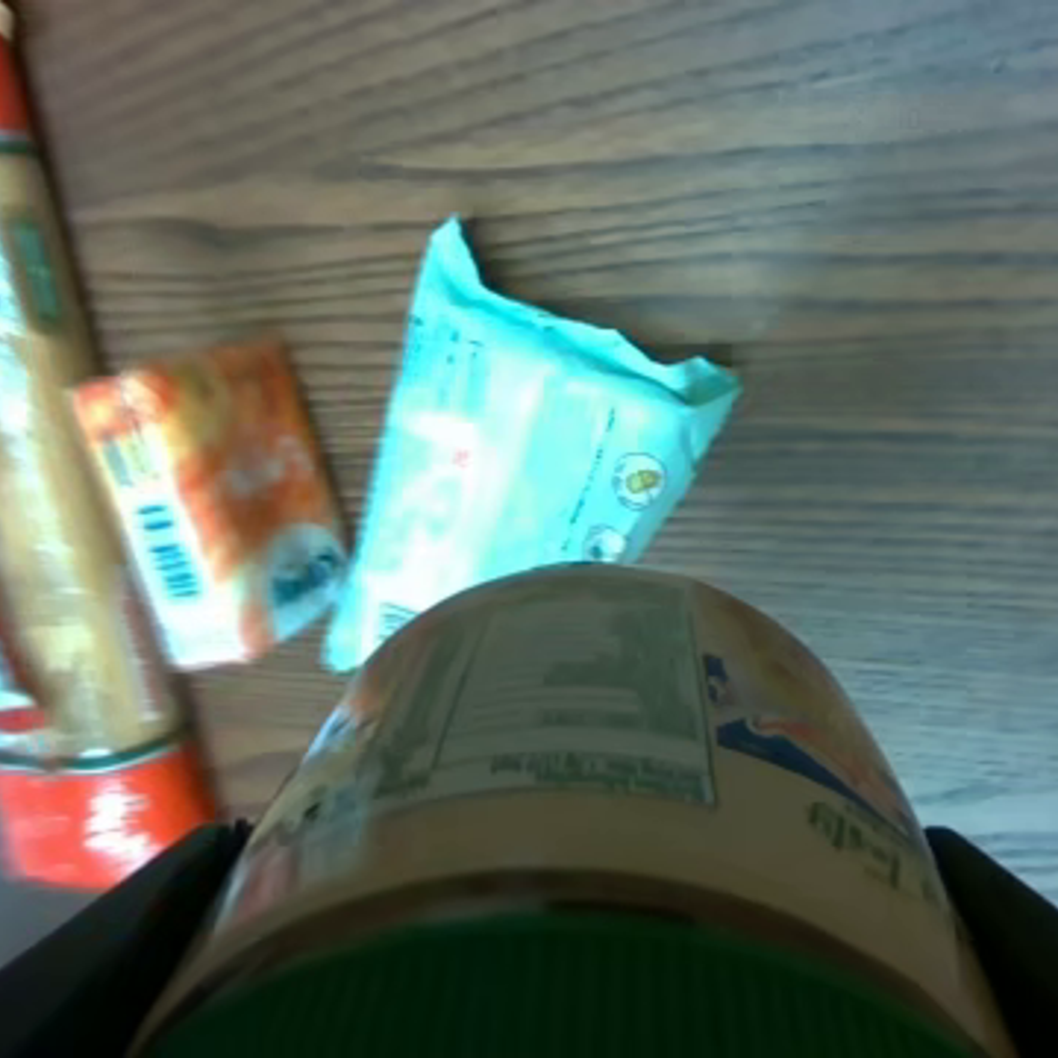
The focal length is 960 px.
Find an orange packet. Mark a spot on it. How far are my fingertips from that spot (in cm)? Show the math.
Where the fingertips would meet: at (580, 875), depth ≈ 9.5 cm
Orange packet: at (195, 424), depth ≈ 22.3 cm
Forward = object depth - fingertip depth = 22.3 - 9.5 = 12.8 cm
Right of the fingertips ≈ -9.0 cm
Down from the fingertips ≈ -5.8 cm
Distance = √(forward² + right² + down²) = √(12.8² + (-9.0)² + (-5.8)²) = 16.7 cm
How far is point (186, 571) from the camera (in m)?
0.226
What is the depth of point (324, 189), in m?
0.239
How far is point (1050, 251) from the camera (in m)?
0.190
